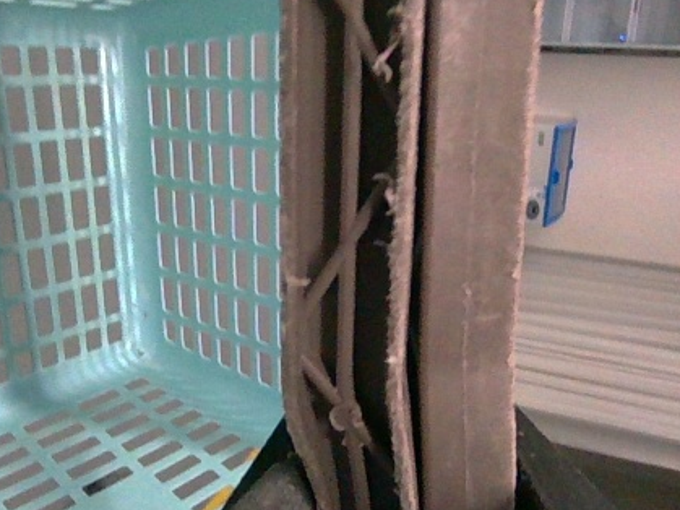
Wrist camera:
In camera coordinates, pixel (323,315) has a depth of 0.08m.
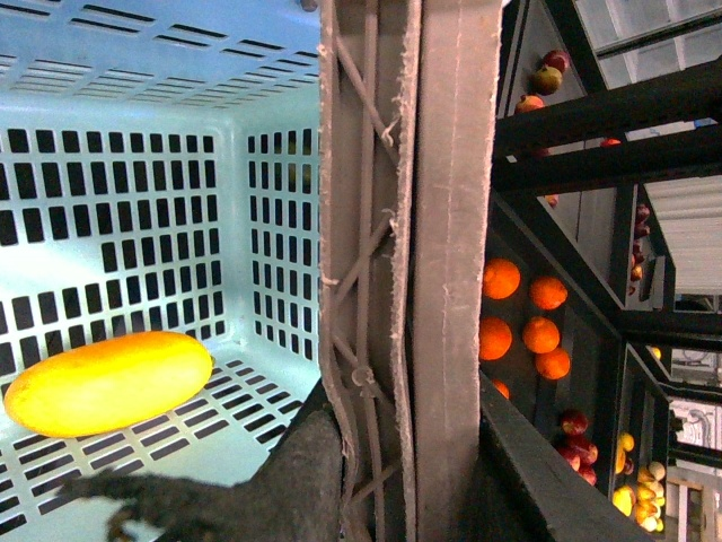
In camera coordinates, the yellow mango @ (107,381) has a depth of 0.28m.
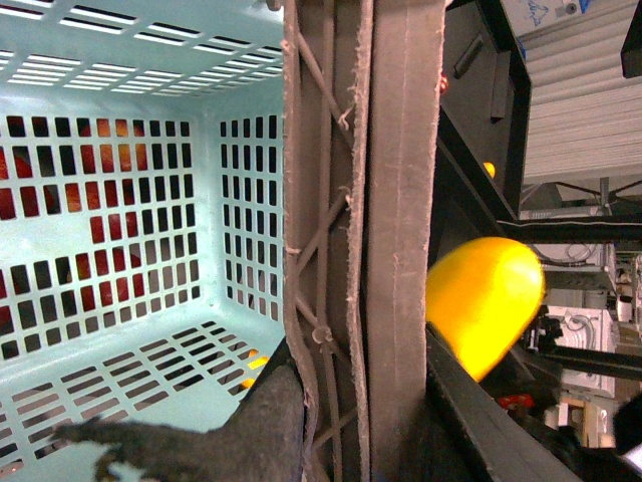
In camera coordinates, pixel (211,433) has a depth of 0.06m.
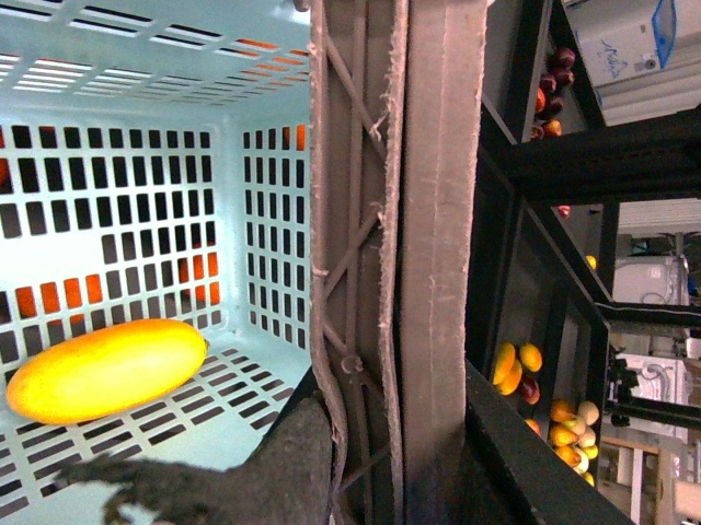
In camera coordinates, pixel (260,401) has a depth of 0.31m.
